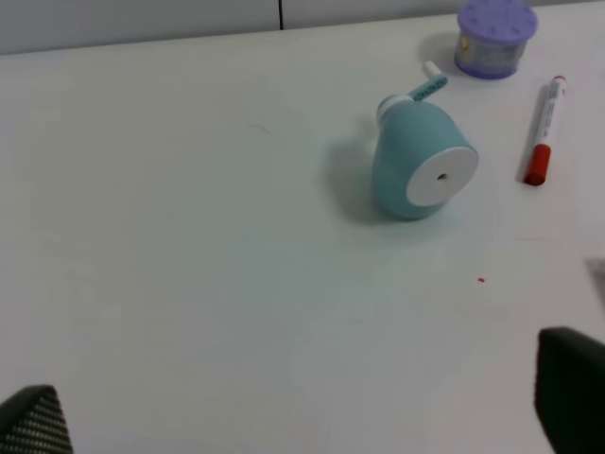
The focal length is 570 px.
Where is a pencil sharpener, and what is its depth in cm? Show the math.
Location: (418, 159)
Endpoints: (373, 169), (461, 133)
Size in pixels = √((461 − 373)² + (169 − 133)²) = 95 px
Physical size ≈ 7.0 cm
Distance = focal length × physical size ÷ size in pixels = 570 × 7.0 ÷ 95 = 42.0 cm
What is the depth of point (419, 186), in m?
0.400
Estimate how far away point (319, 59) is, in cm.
61.2
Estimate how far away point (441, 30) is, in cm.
64.5
